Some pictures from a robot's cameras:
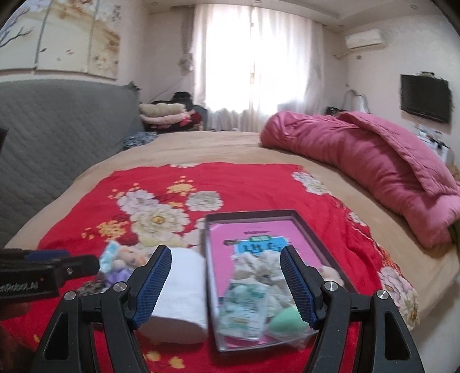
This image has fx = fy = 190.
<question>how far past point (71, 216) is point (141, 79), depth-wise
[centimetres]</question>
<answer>177.8 cm</answer>
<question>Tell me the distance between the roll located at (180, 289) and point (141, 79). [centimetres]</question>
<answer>288.2 cm</answer>
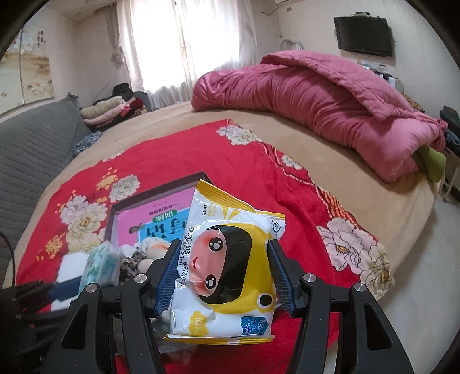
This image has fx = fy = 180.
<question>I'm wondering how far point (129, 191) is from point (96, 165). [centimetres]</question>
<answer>38.6 cm</answer>
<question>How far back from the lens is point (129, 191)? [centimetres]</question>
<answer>43.3 cm</answer>
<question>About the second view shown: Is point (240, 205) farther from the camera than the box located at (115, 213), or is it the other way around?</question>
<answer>the box located at (115, 213)</answer>
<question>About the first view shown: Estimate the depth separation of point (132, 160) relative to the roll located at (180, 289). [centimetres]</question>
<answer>74.5 cm</answer>
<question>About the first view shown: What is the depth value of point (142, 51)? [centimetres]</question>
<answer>207.6 cm</answer>
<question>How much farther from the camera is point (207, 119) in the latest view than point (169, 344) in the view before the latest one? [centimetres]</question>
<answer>67.6 cm</answer>
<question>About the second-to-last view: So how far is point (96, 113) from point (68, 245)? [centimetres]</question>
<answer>103.7 cm</answer>
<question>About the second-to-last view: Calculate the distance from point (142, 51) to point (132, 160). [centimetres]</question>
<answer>235.0 cm</answer>
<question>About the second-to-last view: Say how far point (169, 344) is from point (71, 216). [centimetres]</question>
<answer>48.7 cm</answer>
